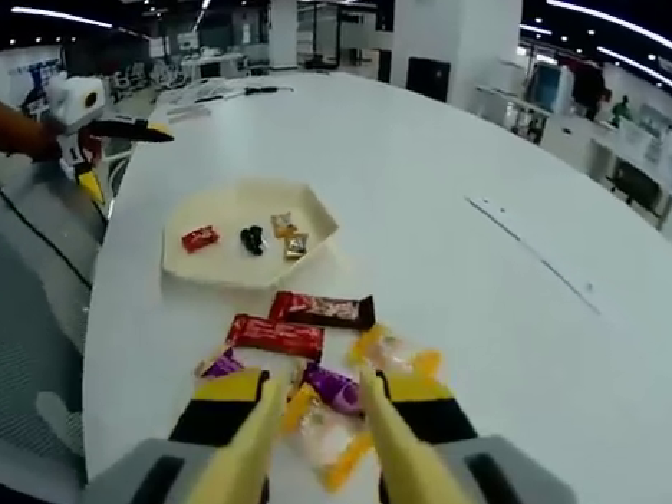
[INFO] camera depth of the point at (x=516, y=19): 212.4 centimetres
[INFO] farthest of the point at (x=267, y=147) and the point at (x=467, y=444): the point at (x=267, y=147)
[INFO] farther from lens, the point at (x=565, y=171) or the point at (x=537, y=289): the point at (x=565, y=171)
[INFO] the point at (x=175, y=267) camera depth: 30.1 centimetres
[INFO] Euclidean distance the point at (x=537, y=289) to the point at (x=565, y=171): 61.7 centimetres
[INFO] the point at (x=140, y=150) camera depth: 62.2 centimetres
